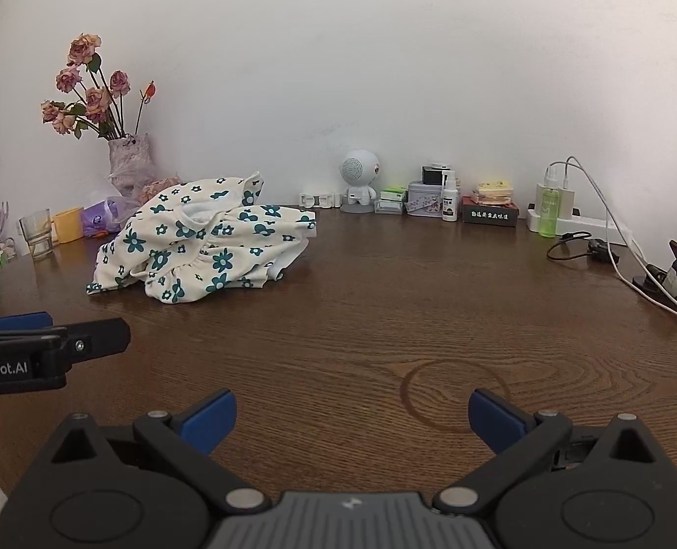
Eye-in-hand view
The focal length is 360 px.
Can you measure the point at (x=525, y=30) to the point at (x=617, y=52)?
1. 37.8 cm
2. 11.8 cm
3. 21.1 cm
3
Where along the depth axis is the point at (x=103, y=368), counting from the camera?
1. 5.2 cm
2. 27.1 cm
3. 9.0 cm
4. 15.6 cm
2
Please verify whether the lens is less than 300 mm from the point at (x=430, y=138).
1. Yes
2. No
2
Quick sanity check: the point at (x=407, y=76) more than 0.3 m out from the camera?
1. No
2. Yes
2
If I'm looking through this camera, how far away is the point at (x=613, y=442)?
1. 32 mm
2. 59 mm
2
